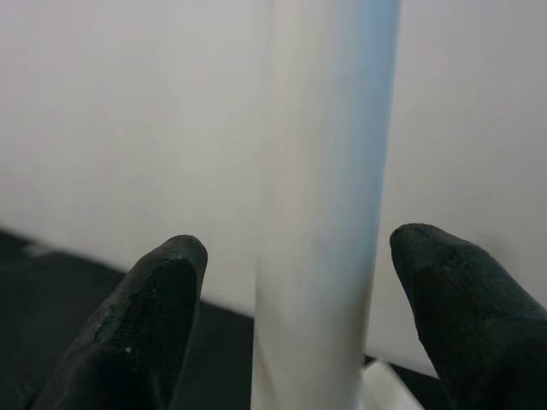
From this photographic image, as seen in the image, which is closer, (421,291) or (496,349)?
(496,349)

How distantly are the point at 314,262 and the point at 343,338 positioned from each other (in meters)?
0.021

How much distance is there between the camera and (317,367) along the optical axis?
0.090m

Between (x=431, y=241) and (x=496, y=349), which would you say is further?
(x=431, y=241)

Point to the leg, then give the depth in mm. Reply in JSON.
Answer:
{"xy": [320, 213], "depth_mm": 89}

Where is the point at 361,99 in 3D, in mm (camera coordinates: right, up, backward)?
(20, 27, -87)

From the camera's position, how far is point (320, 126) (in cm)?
8.7

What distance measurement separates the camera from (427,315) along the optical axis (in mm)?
76

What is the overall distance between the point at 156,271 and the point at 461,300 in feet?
0.204

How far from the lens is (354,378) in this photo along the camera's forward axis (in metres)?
0.097

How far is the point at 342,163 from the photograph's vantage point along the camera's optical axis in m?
0.088

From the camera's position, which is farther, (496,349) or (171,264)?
(171,264)

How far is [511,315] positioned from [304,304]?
0.150 ft

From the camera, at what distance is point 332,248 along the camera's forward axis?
0.302 ft

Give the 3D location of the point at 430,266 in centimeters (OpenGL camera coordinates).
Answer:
(3.4, -1.3, -7.9)

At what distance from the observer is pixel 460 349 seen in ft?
0.214

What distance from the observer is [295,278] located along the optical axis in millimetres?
92

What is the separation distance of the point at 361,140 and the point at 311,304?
44mm
